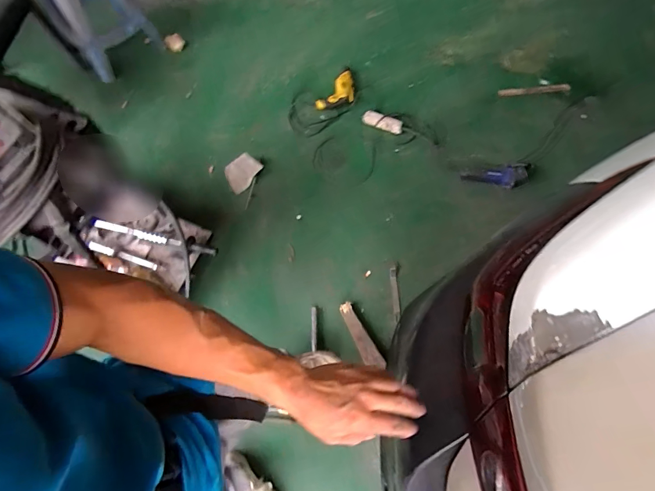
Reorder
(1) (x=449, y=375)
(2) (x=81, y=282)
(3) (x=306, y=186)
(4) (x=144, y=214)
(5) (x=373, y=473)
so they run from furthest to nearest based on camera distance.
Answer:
(3) (x=306, y=186)
(4) (x=144, y=214)
(5) (x=373, y=473)
(1) (x=449, y=375)
(2) (x=81, y=282)

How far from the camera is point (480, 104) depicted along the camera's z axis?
1861 mm

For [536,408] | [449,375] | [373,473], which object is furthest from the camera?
[373,473]

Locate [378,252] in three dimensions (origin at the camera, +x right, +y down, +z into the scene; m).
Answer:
(0.205, 0.027, 1.506)

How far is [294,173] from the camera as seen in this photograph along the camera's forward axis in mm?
1712

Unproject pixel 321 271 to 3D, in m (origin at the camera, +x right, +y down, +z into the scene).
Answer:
(-0.022, 0.104, 1.484)

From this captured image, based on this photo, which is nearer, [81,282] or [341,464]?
[81,282]

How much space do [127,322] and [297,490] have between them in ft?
3.711

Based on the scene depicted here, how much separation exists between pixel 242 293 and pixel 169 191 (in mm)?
613

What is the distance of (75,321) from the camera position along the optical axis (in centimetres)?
30.0

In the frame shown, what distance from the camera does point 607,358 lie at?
13.96 inches

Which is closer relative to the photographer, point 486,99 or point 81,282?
point 81,282

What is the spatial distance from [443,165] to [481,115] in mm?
372

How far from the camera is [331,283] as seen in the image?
4.757ft

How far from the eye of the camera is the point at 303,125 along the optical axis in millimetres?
1809

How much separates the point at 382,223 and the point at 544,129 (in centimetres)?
90.5

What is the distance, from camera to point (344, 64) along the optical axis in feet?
6.370

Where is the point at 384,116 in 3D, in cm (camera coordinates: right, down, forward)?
(26.9, -60.4, 177.3)

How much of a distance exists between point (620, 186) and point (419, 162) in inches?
49.20

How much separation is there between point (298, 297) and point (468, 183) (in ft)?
2.918

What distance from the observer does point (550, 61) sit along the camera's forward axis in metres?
1.987

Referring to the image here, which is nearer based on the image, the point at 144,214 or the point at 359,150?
the point at 144,214

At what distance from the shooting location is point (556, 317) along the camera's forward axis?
1.271ft
